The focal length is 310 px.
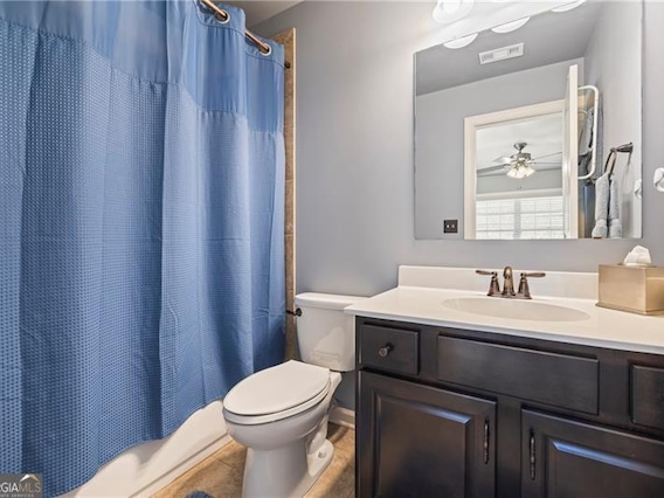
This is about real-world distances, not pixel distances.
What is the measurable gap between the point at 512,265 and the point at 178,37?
170 centimetres

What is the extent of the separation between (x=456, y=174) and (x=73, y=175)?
1474mm

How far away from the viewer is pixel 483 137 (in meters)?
1.38

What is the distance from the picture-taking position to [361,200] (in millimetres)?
1691

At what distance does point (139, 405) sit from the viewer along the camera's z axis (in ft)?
4.05

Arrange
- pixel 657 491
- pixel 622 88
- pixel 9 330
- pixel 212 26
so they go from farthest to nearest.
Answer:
pixel 212 26 → pixel 622 88 → pixel 9 330 → pixel 657 491

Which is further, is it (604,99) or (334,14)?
(334,14)

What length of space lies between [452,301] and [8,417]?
1457 mm

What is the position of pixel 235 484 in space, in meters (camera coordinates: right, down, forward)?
(-0.42, 1.03, 1.38)

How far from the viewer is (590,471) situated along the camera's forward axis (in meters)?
0.74

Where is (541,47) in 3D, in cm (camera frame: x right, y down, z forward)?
(88, -84, 127)

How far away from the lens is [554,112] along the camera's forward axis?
125 centimetres

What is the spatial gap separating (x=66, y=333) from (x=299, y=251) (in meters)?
1.14

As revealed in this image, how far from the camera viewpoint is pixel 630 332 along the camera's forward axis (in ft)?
2.51

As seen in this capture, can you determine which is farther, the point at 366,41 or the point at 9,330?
the point at 366,41

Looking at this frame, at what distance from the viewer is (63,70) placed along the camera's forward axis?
1.01m

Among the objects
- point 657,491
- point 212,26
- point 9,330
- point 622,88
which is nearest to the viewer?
point 657,491

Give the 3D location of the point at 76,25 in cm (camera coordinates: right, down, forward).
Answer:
(-81, -71, 102)

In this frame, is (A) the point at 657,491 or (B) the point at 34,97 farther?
(B) the point at 34,97

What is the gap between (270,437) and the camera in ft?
3.72

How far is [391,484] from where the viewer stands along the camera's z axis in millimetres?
1029

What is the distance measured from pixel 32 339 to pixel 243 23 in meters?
1.58

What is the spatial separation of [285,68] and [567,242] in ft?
5.89
